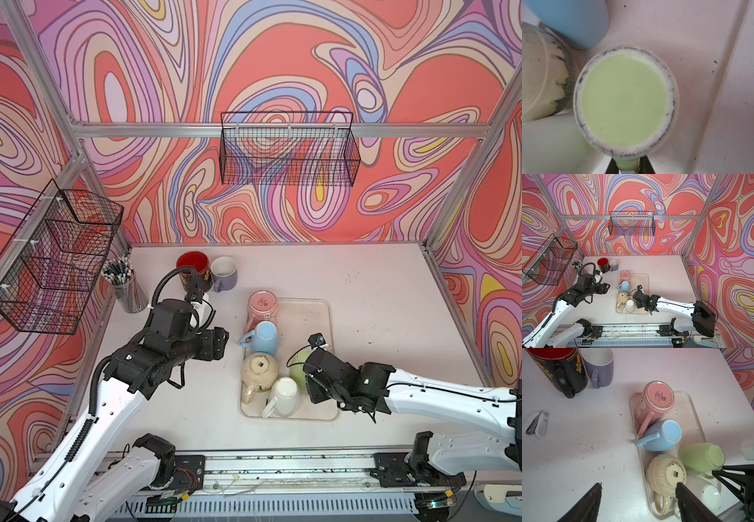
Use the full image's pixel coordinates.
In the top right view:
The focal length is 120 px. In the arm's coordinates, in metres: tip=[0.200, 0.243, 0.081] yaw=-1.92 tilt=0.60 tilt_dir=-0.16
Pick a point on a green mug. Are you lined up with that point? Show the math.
Green mug: pixel (624, 99)
Spot straight below the gripper: (626, 159)
Error right in the image ~ 0.004 m
Error up in the image ~ 0.042 m
Image right, in the arm's axes = (cos(yaw), sin(yaw)) = (cos(-1.92), sin(-1.92)) = (-0.342, -0.940)
Image up, in the arm's axes = (-sin(yaw), cos(yaw)) = (0.940, -0.342)
Move = error right * image right + error up * image up = 0.004 * (-0.342, -0.940) + 0.042 * (0.940, -0.342) = (0.038, -0.018) m
Goal = tip + move = (0.200, 0.243) + (0.038, -0.018) = (0.238, 0.225) m
Distance to move = sqrt(0.038**2 + (-0.018)**2) = 0.042 m
Lined up (within 0.02 m)? 0.042 >= 0.02, so no
